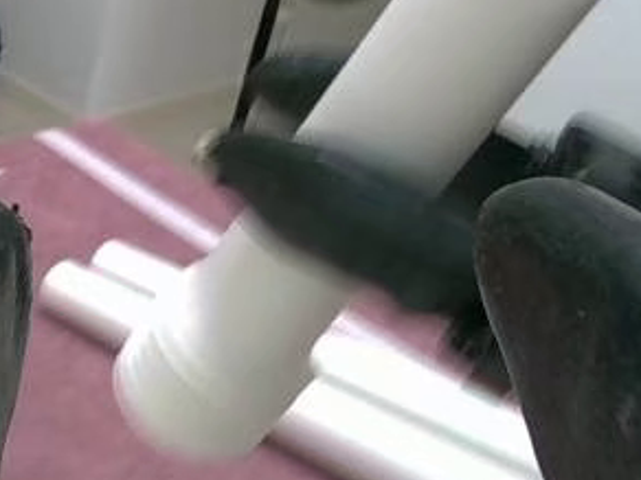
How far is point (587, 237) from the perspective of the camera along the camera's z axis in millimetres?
85

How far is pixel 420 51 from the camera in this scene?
22.4 centimetres

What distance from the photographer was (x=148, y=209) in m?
0.622

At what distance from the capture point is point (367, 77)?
23.1 centimetres

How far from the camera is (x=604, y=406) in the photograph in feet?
0.259

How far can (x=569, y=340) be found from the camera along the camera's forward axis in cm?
8.5

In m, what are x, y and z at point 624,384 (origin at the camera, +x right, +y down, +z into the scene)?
(0.023, 0.011, 0.076)

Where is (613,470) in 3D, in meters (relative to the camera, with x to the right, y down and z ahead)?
(0.023, 0.018, 0.079)

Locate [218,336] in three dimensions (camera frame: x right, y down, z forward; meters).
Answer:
(-0.032, 0.029, 0.273)

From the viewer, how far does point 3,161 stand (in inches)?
24.19

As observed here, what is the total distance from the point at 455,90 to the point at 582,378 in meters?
0.149

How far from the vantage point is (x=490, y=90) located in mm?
224

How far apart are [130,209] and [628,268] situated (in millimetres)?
559

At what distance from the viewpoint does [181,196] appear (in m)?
0.649

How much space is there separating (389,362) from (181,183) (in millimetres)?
248
